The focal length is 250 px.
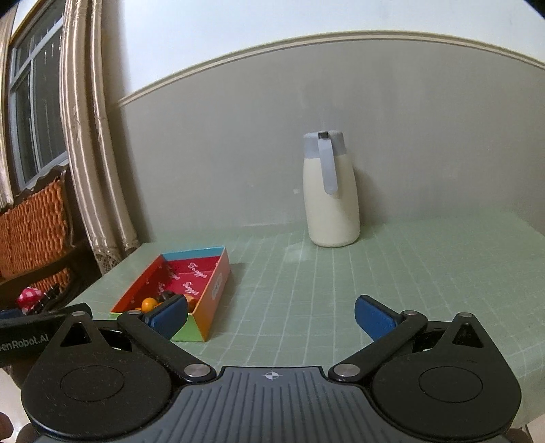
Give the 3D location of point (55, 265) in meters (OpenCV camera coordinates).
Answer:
(-0.776, 0.112, 0.674)

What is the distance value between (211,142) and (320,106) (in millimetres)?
340

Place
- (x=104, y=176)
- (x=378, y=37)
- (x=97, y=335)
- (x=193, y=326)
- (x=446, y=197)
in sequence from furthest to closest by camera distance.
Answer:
(x=104, y=176)
(x=446, y=197)
(x=378, y=37)
(x=193, y=326)
(x=97, y=335)

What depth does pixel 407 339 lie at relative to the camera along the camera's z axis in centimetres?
6.8

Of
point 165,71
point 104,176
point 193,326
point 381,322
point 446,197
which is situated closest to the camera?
point 381,322

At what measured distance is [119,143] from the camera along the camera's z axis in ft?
2.635

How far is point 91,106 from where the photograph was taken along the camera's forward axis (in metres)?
0.685

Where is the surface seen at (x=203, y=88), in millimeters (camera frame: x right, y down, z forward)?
(-205, -450, 676)

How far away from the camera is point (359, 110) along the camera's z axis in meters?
0.604

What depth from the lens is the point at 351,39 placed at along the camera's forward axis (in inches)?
20.89

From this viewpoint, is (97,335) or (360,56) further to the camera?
(360,56)

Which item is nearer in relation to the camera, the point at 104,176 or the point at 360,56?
the point at 360,56

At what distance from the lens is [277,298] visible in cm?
45.5

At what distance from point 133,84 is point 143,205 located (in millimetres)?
475

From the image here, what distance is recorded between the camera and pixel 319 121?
2.107ft

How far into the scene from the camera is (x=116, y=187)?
0.787 metres

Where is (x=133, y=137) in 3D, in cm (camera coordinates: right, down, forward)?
(-49.9, -35.4, 78.8)

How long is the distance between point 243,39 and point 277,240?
62.5cm

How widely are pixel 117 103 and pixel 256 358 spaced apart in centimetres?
97.6

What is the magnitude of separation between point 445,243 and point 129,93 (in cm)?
110.3

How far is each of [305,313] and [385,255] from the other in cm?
24.2

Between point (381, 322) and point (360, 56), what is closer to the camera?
point (381, 322)

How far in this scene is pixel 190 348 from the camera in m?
0.354
